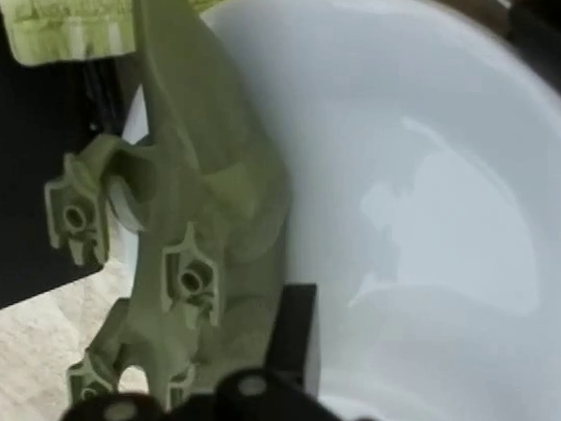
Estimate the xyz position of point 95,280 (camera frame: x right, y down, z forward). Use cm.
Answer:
(-7.3, 2.8, 31.4)

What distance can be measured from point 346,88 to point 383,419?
107 mm

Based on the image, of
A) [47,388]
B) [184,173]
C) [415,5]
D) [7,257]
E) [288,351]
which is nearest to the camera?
[288,351]

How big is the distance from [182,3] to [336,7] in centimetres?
3.4

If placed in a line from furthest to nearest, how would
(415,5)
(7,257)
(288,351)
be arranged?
(7,257)
(415,5)
(288,351)

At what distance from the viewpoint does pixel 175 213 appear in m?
0.18

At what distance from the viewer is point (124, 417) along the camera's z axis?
110mm

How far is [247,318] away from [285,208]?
3.2 cm

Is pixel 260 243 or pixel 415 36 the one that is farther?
pixel 260 243

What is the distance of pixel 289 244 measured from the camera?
23.0cm

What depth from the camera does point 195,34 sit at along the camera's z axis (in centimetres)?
17.7

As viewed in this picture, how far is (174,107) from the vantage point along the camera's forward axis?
0.580 feet

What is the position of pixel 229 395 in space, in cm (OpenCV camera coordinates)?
(-0.8, 2.9, 12.0)

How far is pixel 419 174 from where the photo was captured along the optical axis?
0.626ft

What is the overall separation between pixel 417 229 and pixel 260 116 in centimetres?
5.2

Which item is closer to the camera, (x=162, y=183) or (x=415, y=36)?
(x=415, y=36)

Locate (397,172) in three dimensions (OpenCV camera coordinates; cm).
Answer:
(3.0, -1.0, 19.5)

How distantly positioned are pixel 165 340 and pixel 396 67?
0.295 feet

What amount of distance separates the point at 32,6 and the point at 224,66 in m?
0.05

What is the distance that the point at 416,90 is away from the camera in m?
0.18

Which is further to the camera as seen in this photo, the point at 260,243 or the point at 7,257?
the point at 7,257

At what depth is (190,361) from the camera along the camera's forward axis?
19.7 cm

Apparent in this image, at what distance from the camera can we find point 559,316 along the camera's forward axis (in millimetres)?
178
